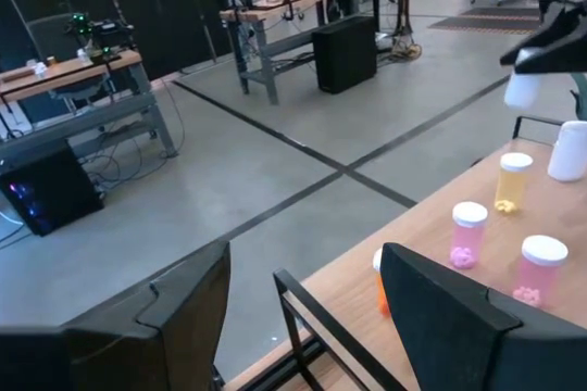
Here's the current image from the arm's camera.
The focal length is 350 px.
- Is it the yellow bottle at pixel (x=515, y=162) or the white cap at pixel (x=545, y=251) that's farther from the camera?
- the yellow bottle
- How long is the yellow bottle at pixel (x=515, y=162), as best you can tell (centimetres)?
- ~6.4 centimetres
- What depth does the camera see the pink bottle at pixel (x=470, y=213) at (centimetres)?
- ~29.8 centimetres
